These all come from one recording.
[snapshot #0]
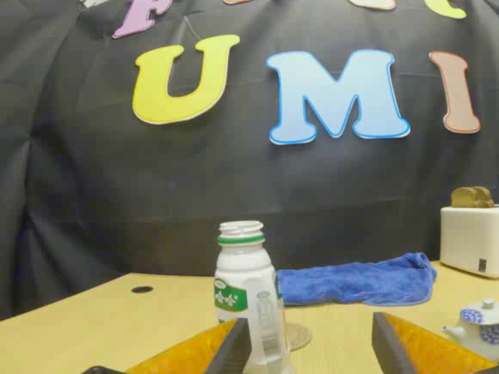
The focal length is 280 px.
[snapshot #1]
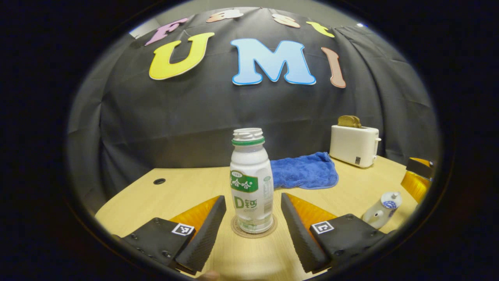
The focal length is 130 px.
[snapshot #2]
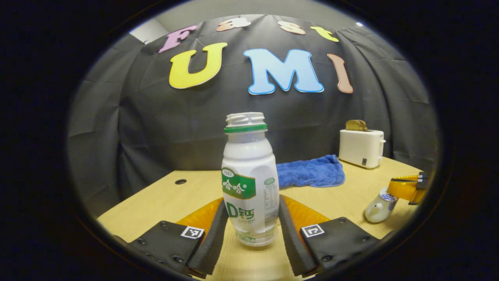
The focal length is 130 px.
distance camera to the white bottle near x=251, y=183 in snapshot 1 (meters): 0.138
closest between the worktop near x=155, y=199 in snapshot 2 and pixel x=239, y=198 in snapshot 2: pixel x=239, y=198 in snapshot 2
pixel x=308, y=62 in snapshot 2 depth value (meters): 0.473
